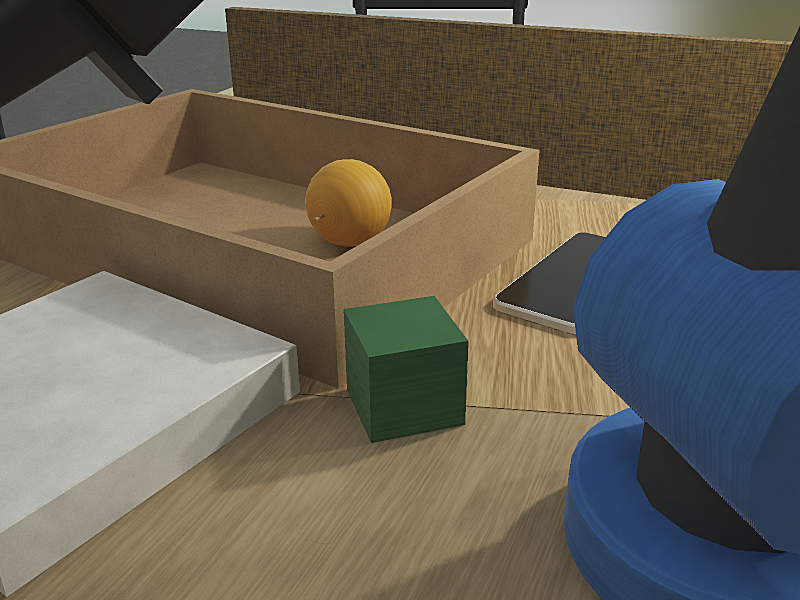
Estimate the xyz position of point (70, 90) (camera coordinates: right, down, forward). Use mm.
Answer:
(-1702, -1082, 4191)

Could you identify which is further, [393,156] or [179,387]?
[393,156]

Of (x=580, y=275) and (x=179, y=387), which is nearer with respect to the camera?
(x=179, y=387)

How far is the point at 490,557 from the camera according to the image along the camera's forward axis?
1.162 feet

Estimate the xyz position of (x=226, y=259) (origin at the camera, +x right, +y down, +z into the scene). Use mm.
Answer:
(-103, -24, 481)

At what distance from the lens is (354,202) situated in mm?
602

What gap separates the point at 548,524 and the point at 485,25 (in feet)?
2.470

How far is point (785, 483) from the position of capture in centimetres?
26.1

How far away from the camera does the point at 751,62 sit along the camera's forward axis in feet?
2.901

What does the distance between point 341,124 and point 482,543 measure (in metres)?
0.448

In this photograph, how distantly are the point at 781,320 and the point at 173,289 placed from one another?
0.377 m

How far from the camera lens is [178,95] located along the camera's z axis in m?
0.790

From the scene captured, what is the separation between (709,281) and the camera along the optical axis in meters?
0.283

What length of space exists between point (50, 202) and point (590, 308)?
0.401 metres

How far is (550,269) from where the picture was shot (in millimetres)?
592

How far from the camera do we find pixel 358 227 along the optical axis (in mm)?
611

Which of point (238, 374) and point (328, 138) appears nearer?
point (238, 374)
